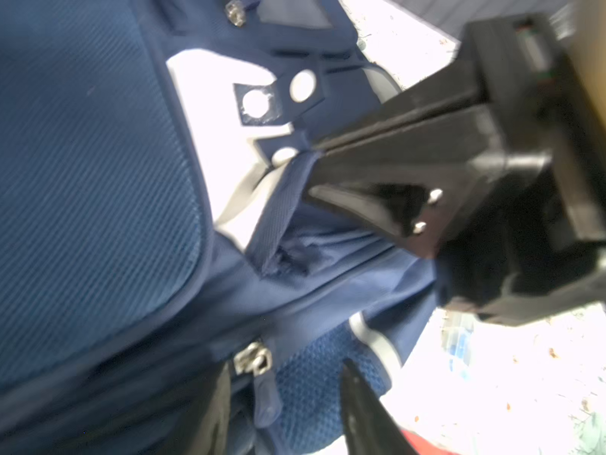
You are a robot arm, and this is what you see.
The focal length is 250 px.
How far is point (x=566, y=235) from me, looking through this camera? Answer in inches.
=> 3.0
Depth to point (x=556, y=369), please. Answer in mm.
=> 374
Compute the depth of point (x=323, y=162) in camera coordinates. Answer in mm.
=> 106
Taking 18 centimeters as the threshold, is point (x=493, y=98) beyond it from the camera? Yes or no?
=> No
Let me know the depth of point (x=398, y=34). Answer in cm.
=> 44.8
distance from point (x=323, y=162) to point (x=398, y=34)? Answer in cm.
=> 46.8
